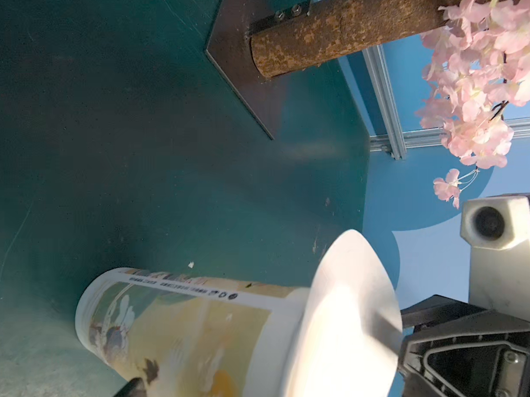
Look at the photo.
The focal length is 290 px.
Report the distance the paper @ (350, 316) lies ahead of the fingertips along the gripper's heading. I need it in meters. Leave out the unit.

0.034

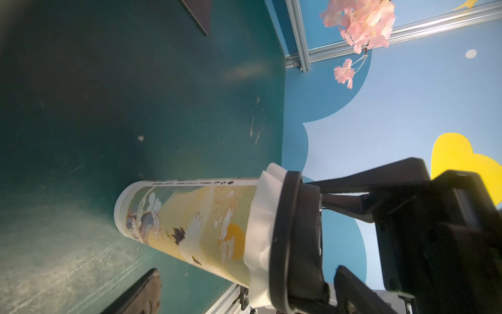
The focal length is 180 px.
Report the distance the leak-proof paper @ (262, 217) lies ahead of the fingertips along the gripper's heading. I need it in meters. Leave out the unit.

0.010

